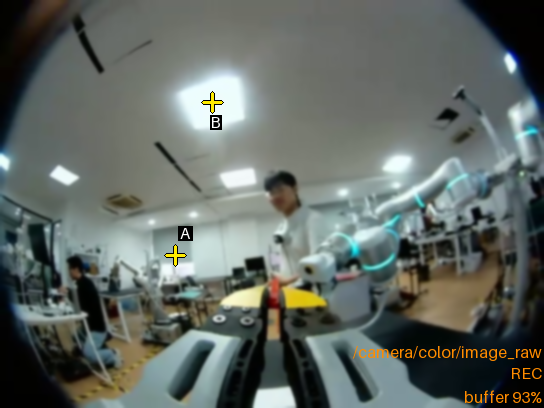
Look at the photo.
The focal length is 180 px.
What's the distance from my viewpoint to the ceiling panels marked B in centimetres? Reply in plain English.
About 143 centimeters.

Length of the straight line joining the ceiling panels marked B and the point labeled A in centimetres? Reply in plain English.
Somewhere around 490 centimeters.

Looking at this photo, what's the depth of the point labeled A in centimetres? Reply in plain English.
It's roughly 484 centimeters from the lens.

